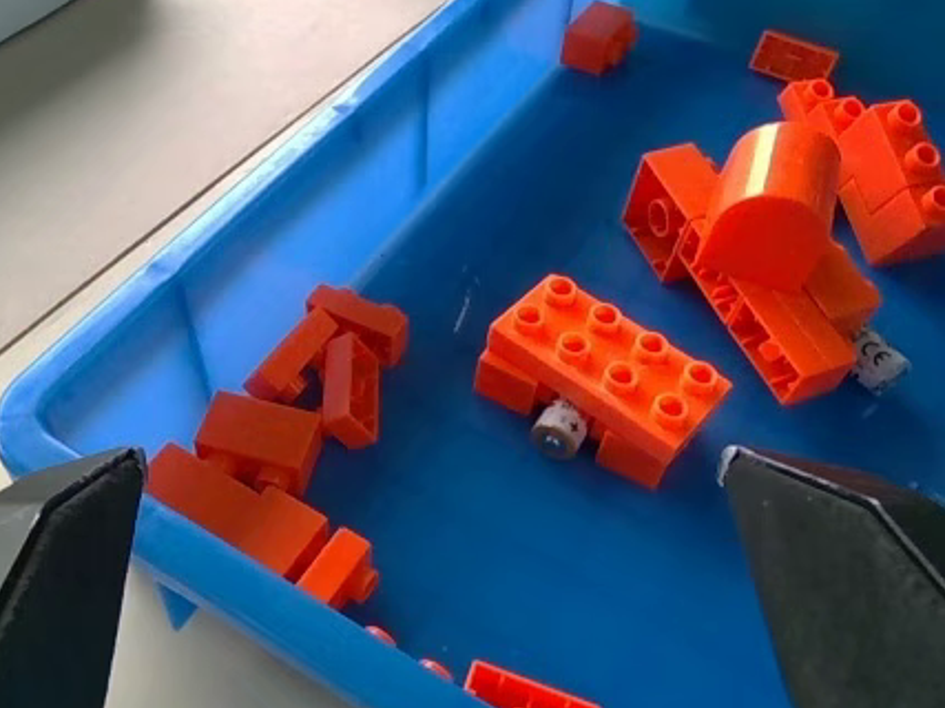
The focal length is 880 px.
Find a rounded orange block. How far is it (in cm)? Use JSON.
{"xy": [775, 193], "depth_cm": 21.4}
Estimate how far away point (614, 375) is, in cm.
22.0
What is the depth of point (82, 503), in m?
0.082
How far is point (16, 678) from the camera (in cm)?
6.7
